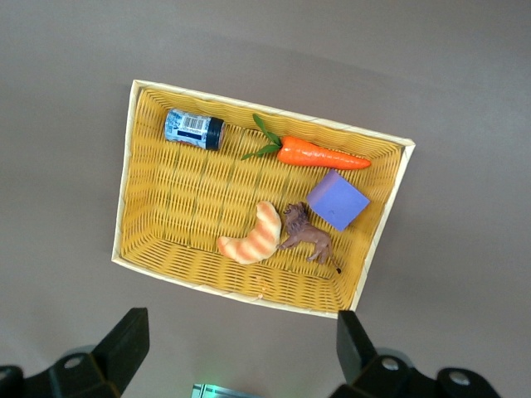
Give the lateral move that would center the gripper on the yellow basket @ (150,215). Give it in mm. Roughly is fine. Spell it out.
one hundred eighty millimetres left

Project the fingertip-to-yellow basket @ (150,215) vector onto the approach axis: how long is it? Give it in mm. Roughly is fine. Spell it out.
three hundred seventy-three millimetres

